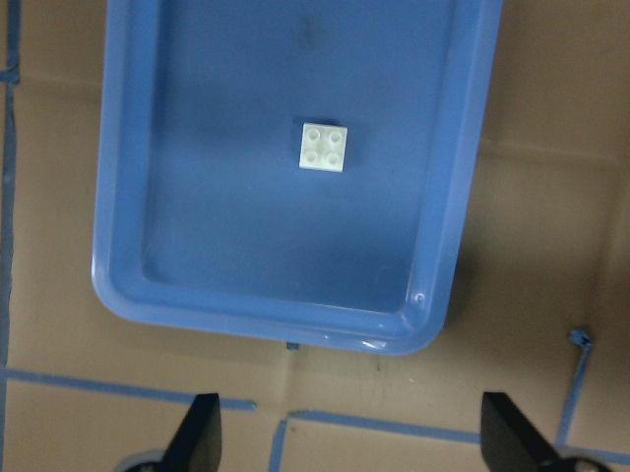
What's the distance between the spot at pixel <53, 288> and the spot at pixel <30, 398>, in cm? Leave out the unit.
10.1
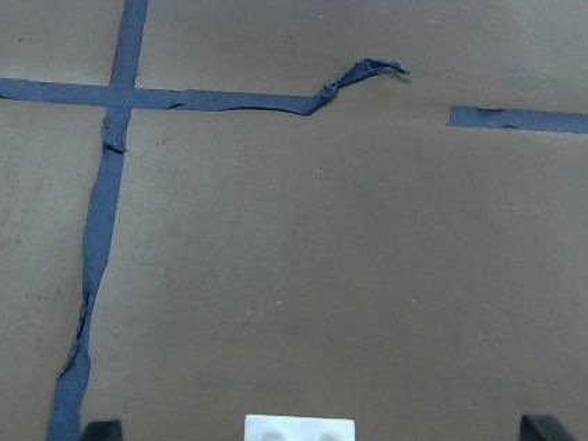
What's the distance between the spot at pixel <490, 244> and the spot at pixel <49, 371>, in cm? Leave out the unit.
16.0
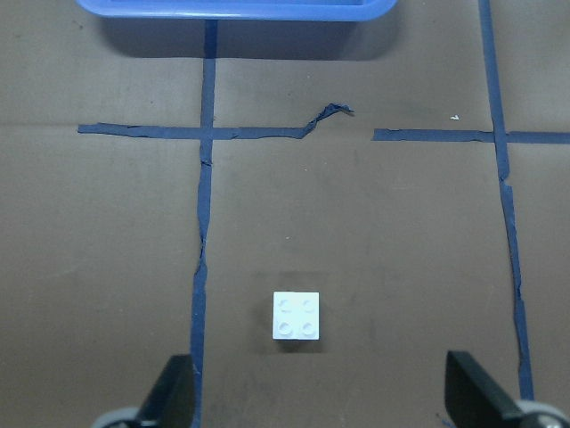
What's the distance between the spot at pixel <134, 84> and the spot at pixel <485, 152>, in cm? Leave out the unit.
29.1
